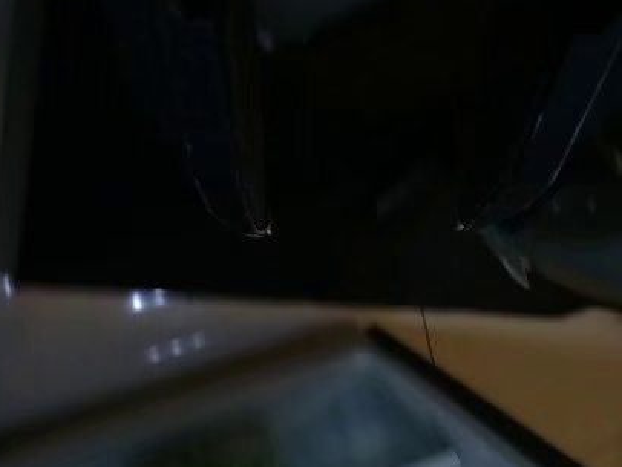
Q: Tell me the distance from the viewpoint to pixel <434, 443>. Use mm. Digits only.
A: 527
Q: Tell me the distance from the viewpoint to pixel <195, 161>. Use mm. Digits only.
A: 84
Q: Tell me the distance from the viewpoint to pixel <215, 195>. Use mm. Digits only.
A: 92
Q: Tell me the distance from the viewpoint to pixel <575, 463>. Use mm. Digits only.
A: 377
